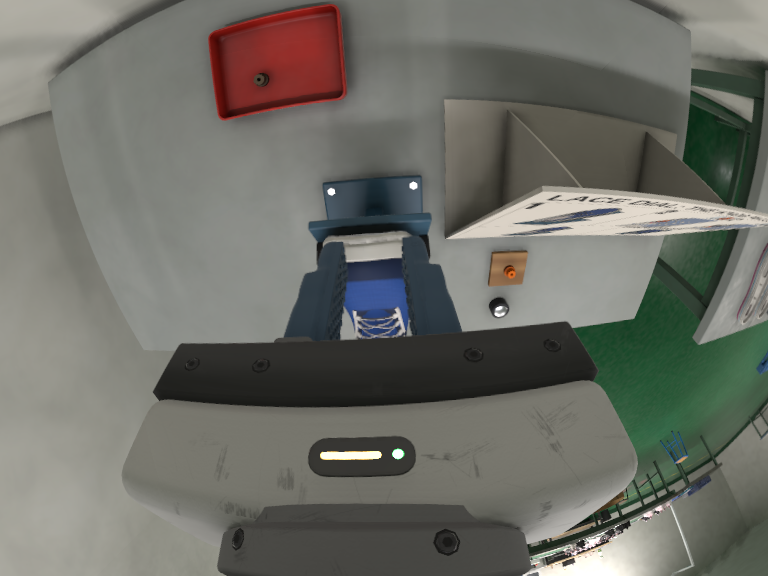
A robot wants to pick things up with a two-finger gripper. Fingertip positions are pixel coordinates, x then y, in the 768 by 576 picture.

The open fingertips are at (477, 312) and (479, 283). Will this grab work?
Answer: No

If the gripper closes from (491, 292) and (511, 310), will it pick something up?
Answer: Yes

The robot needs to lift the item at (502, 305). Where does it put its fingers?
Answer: [[484, 312], [511, 298]]

